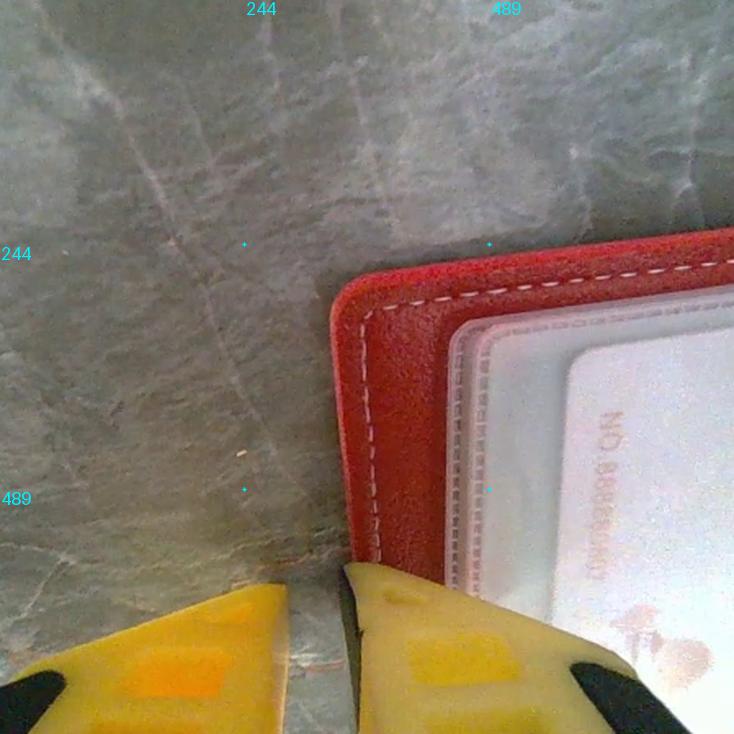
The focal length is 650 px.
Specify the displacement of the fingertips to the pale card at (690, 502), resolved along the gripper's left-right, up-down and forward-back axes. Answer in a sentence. Getting the fingertips onto the pale card at (690, 502) requires moving 5 centimetres to the right, 2 centimetres up and 0 centimetres forward.
